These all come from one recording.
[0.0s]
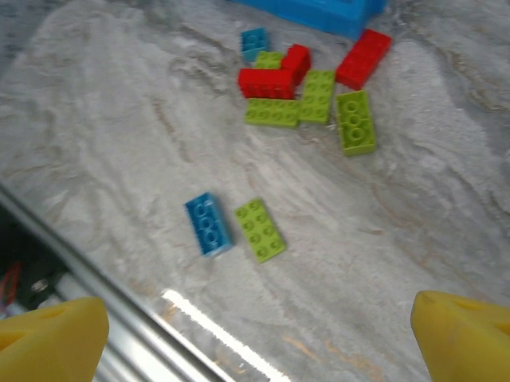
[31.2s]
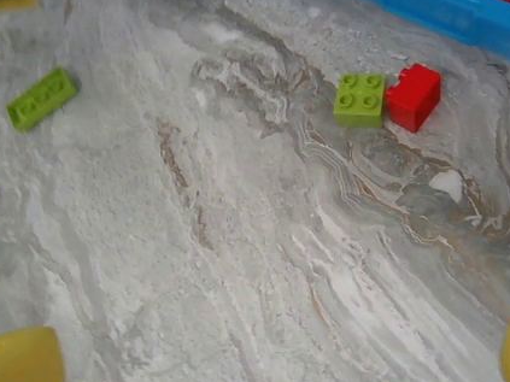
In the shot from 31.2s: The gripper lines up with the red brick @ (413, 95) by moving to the right.
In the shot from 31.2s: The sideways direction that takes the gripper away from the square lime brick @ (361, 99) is left.
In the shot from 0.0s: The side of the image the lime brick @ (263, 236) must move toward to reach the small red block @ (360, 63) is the right.
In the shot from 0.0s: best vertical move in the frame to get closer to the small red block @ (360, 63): up
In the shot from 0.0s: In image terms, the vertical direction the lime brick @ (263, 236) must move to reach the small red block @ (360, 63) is up.
